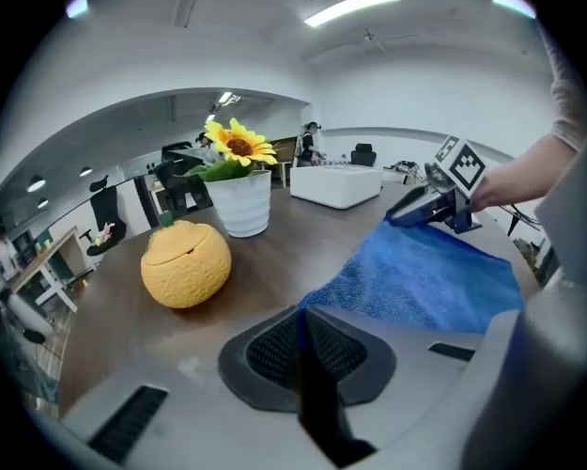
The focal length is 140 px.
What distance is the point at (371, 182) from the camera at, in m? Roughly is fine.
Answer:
I'd estimate 0.37 metres.
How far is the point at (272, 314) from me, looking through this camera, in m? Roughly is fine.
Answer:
Somewhere near 0.09 metres.
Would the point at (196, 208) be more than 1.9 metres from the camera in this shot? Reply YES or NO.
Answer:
NO
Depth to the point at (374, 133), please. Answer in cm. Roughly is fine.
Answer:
Its depth is about 210 centimetres.
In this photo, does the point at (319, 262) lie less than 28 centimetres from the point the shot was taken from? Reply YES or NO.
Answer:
YES
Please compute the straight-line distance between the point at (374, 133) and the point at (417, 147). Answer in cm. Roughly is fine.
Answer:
Around 83 centimetres, point to point.
